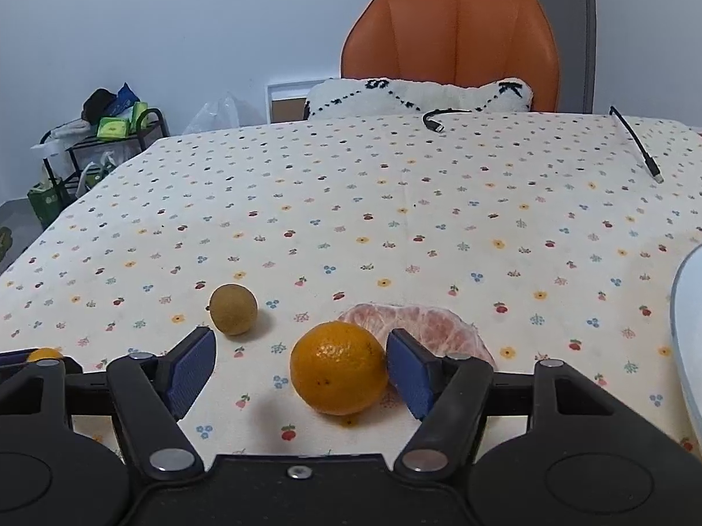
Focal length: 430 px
which one closer to camera, the peeled segment or the brown-green fruit? The peeled segment
Check whether the width of the brown-green fruit is under 1cm. (Y/N) N
